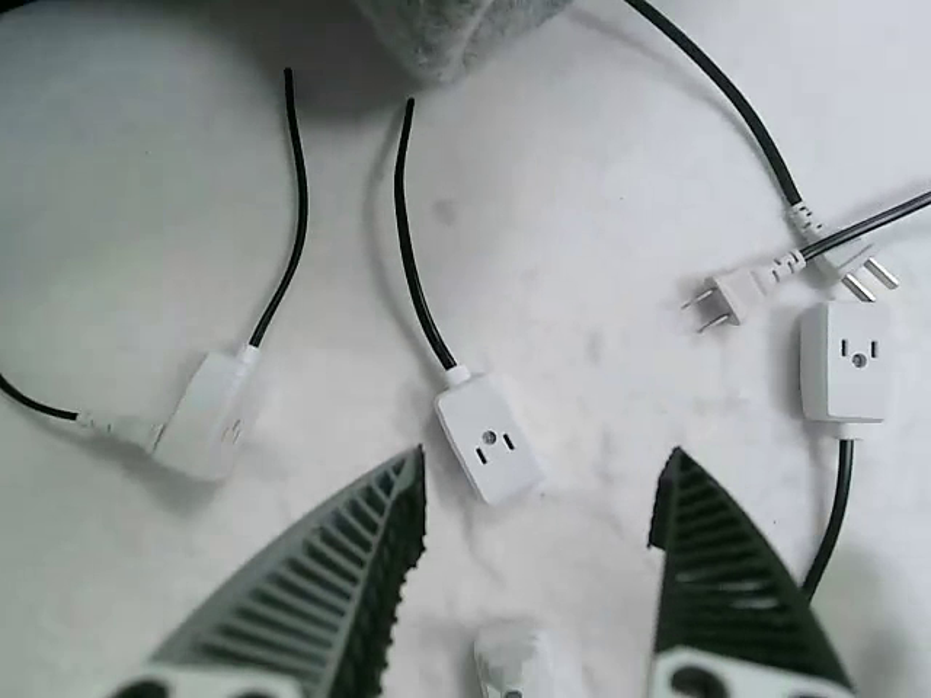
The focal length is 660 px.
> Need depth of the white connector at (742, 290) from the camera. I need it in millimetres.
It's 270 mm away.
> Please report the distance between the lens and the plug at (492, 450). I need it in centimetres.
Its depth is about 25.8 cm.
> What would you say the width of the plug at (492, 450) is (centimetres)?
roughly 2.7 cm
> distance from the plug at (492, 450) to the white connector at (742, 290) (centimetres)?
It's about 12.2 cm.
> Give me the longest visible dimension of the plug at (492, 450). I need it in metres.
About 0.056 m, I think.
